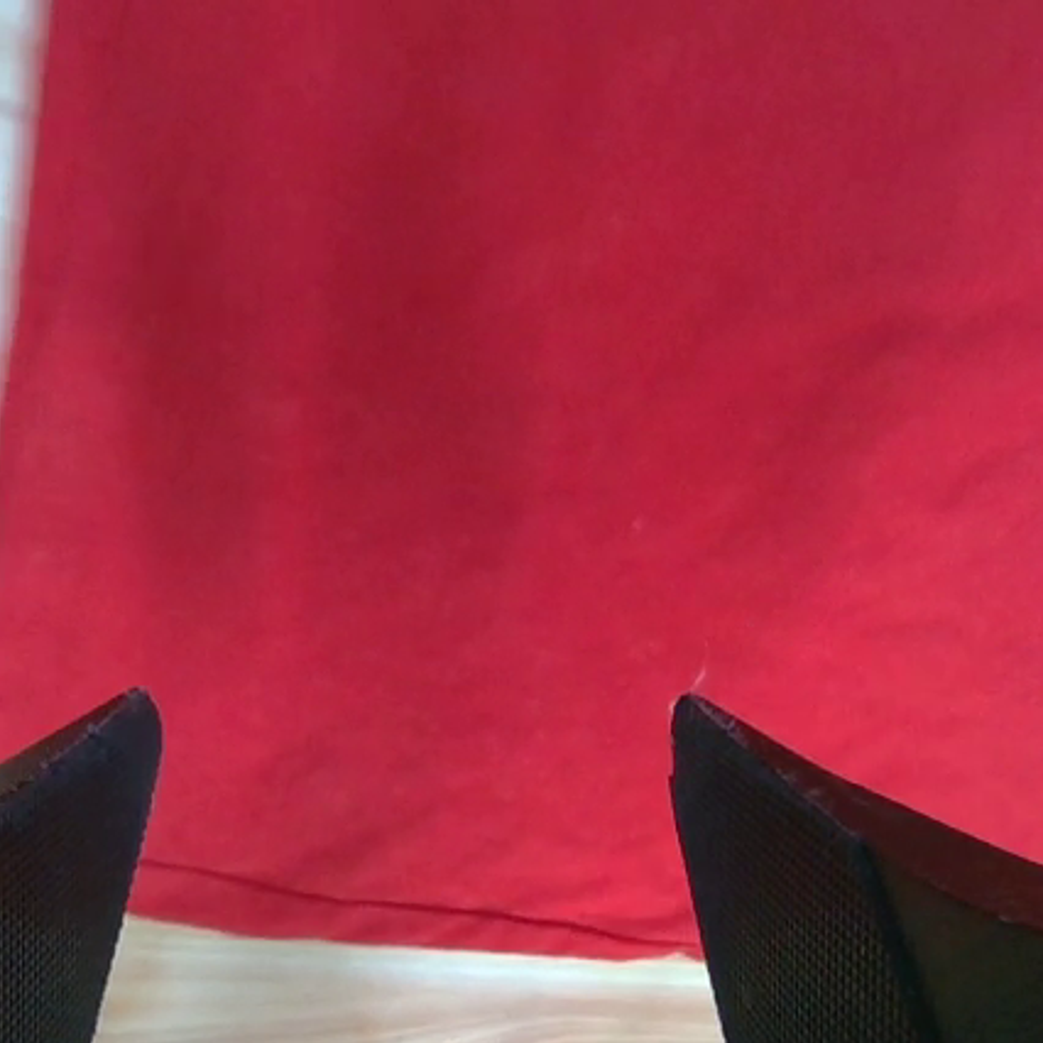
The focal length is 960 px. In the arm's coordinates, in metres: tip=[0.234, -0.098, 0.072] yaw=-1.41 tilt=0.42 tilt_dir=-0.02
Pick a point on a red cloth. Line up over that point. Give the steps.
Red cloth: at (508, 373)
Going straight down, the gripper lands at: (392, 575)
Gap right in the image: about 0.022 m
Gap up in the image: about 0.042 m
Image right, in the arm's axes = (cos(yaw), sin(yaw)) = (cos(-1.41), sin(-1.41)) = (0.160, -0.987)
Image up, in the arm's axes = (-sin(yaw), cos(yaw)) = (0.987, 0.160)
Move = gap right * image right + gap up * image up = 0.022 * (0.160, -0.987) + 0.042 * (0.987, 0.160) = (0.045, -0.015) m
New position = tip + move = (0.234, -0.098) + (0.045, -0.015) = (0.279, -0.113) m
Length of the move = sqrt(0.045^2 + (-0.015)^2) = 0.047 m
Lined up to begin with (within 0.02 m)? 0.047 >= 0.02, so no
